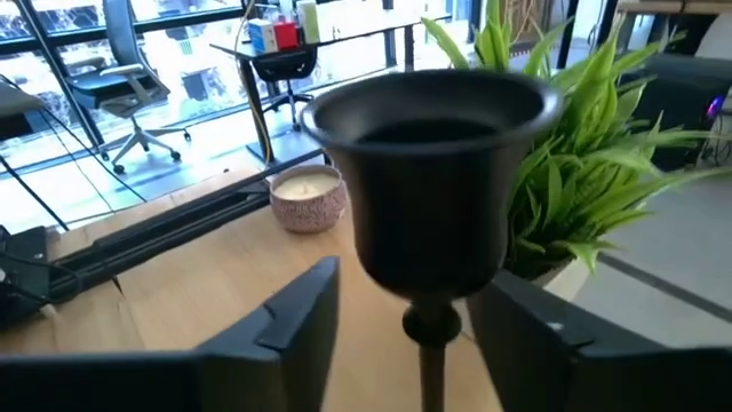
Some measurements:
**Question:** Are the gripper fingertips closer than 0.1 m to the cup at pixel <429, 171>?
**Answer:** Yes.

